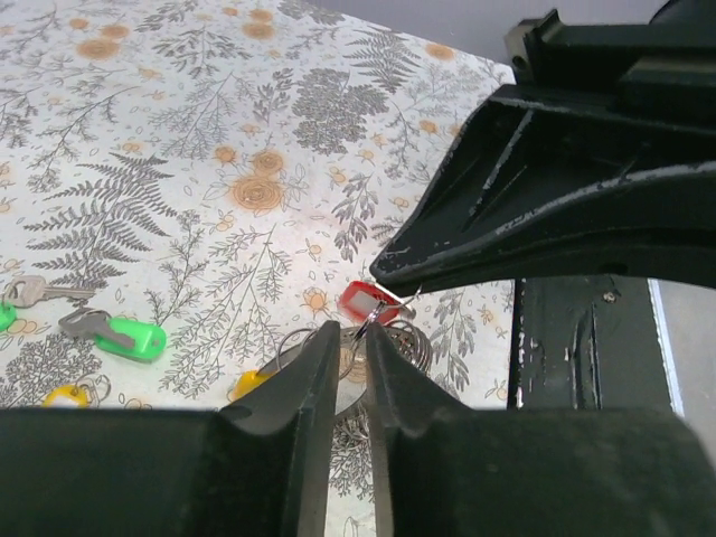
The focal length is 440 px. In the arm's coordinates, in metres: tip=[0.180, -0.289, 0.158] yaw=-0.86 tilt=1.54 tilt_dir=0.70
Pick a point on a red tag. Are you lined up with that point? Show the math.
Red tag: pixel (361, 297)
Spot straight below the gripper: (312, 451)
Offset right in the image: about 0.005 m
Offset up in the image: about 0.017 m
Image right, in the arm's axes = (cos(yaw), sin(yaw)) = (cos(-0.86), sin(-0.86)) = (0.652, -0.758)
Image up, in the arm's axes = (-sin(yaw), cos(yaw)) = (0.758, 0.652)
Move = offset right * image right + offset up * image up = 0.005 * (0.652, -0.758) + 0.017 * (0.758, 0.652) = (0.016, 0.007) m
Target = tip + move = (0.180, -0.289) + (0.016, 0.007) = (0.196, -0.282) m
Length of the move = sqrt(0.016^2 + 0.007^2) = 0.017 m
Lined up (within 0.02 m)? 0.017 < 0.02, so yes
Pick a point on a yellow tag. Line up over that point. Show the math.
Yellow tag: pixel (68, 396)
Spot straight below the gripper: (312, 451)
Offset right in the image: about -0.143 m
Offset up in the image: about 0.021 m
Image right, in the arm's axes = (cos(yaw), sin(yaw)) = (cos(-0.86), sin(-0.86)) = (0.652, -0.758)
Image up, in the arm's axes = (-sin(yaw), cos(yaw)) = (0.758, 0.652)
Move = offset right * image right + offset up * image up = -0.143 * (0.652, -0.758) + 0.021 * (0.758, 0.652) = (-0.077, 0.122) m
Target = tip + move = (0.180, -0.289) + (-0.077, 0.122) = (0.103, -0.167) m
Length of the move = sqrt((-0.077)^2 + 0.122^2) = 0.144 m
Lined up before the move (within 0.02 m)? 0.144 >= 0.02, so no
